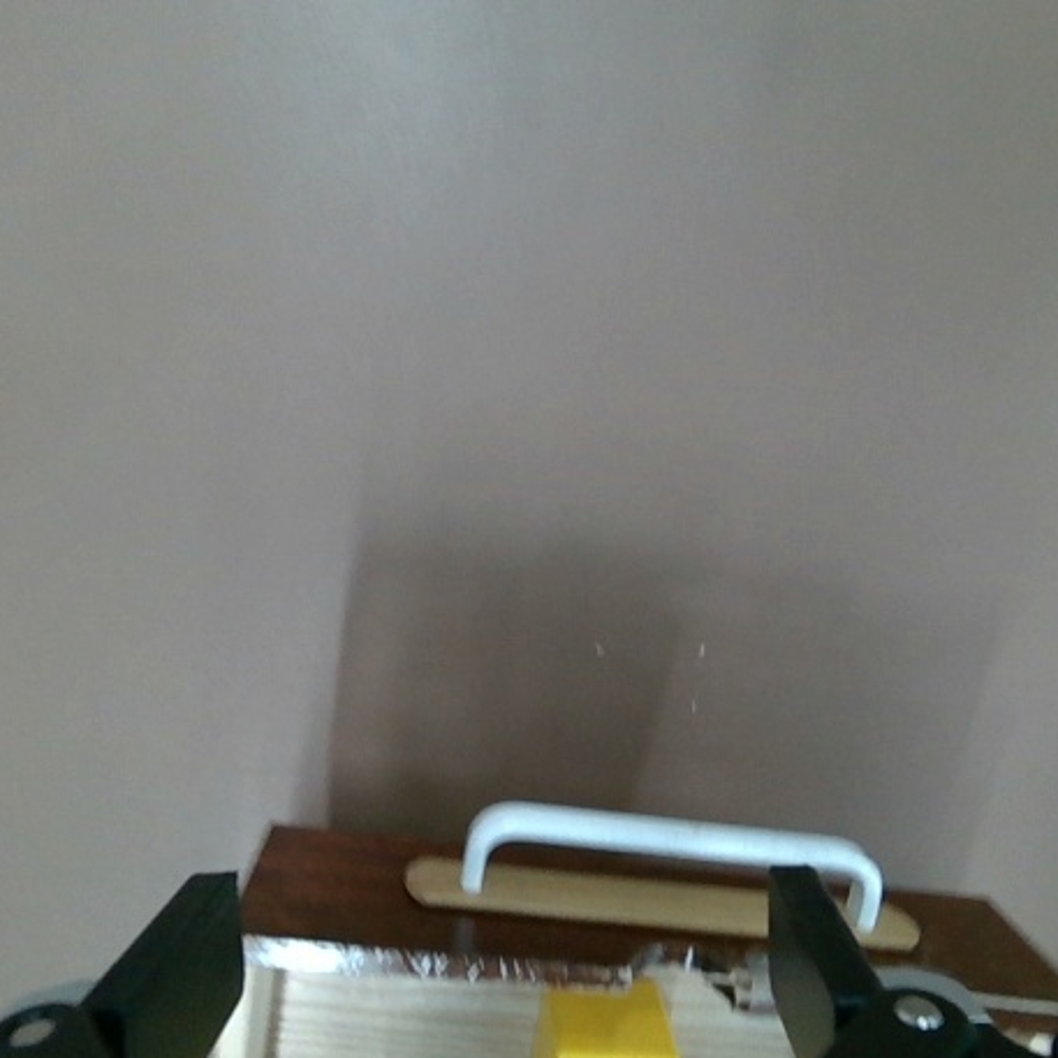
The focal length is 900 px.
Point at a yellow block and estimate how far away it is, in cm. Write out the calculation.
Pixel: (607, 1054)
Endpoints: (535, 1045), (674, 1045)
Size in the image = 674 - 535 = 139 px
Real size ≈ 5.6 cm
Depth = focal length · real size / size in the image = 900 · 5.6 / 139 = 36.3 cm
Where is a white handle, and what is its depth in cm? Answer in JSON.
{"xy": [535, 823], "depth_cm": 33.3}
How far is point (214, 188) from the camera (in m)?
0.393
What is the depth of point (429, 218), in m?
0.404
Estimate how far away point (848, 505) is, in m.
0.460
